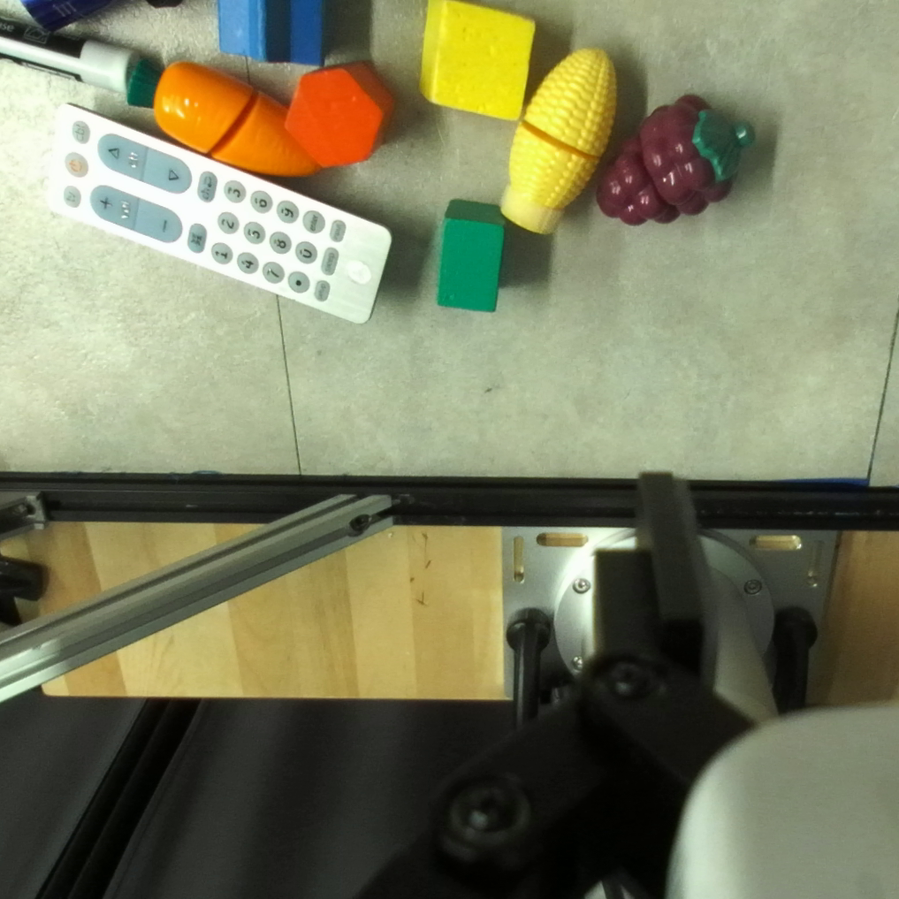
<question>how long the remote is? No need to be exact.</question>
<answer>6 inches.</answer>
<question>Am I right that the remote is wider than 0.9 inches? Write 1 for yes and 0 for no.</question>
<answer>1</answer>
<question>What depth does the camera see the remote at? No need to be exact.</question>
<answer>16 inches.</answer>
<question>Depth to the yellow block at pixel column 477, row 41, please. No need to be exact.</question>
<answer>15 inches.</answer>
